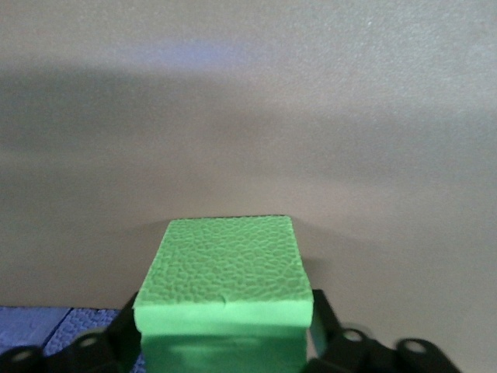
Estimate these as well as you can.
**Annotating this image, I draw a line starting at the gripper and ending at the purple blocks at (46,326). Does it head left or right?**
left

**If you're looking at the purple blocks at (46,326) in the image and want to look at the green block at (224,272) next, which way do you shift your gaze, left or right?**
right

